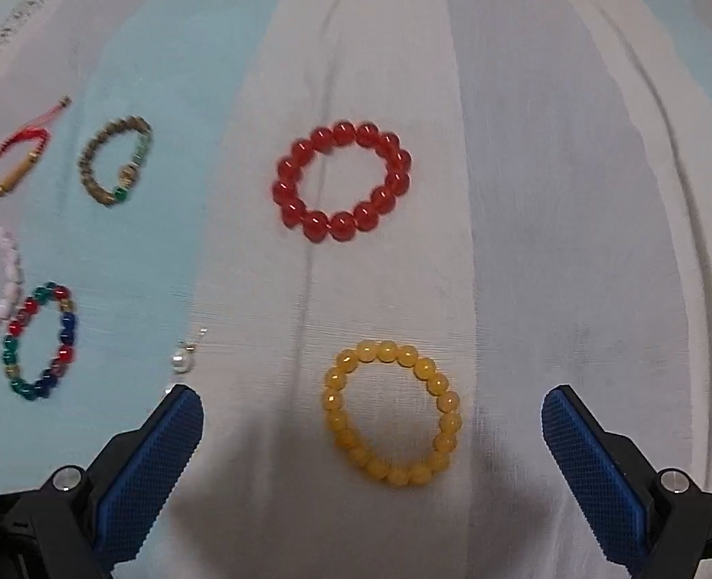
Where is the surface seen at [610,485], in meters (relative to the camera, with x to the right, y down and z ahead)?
(0.051, 0.041, 0.068)

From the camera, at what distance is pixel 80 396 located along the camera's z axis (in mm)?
185

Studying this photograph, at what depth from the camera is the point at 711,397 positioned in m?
0.18

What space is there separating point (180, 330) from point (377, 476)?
0.386 ft

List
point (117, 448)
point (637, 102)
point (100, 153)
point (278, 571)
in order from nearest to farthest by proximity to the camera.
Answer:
point (117, 448) → point (278, 571) → point (100, 153) → point (637, 102)

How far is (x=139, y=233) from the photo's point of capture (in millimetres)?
213

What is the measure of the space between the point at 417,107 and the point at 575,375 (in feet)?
0.60

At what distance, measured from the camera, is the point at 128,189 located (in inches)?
8.68

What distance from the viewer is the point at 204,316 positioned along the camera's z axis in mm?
200

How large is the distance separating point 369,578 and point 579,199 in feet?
0.79

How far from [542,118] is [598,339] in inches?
6.00

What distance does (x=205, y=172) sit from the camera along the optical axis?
0.739 feet

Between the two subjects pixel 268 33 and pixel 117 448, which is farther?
pixel 268 33

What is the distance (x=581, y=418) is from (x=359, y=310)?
0.419 ft

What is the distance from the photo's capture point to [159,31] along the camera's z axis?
27.9 centimetres

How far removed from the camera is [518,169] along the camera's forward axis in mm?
233

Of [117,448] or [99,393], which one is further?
[99,393]

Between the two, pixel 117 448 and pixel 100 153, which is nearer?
pixel 117 448

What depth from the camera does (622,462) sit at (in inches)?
2.76

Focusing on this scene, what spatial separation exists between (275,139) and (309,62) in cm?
7.4

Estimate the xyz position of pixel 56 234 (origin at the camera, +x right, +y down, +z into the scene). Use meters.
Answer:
(-0.188, -0.032, 0.213)

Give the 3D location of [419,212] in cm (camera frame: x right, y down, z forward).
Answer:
(3.4, -4.1, 22.0)

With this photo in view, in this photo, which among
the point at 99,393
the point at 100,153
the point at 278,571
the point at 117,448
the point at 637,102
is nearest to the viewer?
the point at 117,448
